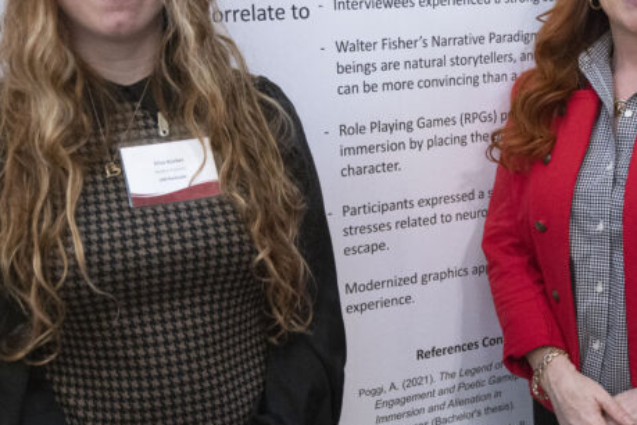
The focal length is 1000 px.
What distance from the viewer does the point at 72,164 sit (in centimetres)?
128

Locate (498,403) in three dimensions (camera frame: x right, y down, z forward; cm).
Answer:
(38, 40, 208)

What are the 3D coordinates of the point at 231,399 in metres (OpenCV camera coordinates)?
(-0.12, 0.26, 1.38)

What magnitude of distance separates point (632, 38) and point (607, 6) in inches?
2.8

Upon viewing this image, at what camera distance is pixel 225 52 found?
4.70 feet

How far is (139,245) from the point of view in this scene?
1.29 metres

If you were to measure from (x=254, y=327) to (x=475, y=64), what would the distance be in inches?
31.5

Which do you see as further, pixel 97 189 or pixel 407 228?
pixel 407 228

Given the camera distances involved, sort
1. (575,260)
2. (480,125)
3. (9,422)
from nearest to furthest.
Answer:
(9,422) < (575,260) < (480,125)

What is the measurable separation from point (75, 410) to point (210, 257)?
10.6 inches

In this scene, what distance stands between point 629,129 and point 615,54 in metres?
0.19

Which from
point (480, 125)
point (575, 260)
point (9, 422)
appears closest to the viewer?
point (9, 422)

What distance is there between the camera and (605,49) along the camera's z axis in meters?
1.75

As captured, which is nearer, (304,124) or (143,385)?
(143,385)

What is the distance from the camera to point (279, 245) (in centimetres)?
137

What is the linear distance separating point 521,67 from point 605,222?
495 mm

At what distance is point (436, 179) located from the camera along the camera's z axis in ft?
6.39

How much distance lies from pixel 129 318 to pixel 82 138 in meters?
0.24

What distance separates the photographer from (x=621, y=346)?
165cm

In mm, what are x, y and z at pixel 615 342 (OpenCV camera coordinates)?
(501, 219, 1653)

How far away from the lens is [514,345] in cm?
176

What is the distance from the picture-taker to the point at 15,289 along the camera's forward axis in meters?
1.27

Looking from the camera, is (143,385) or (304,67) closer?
(143,385)
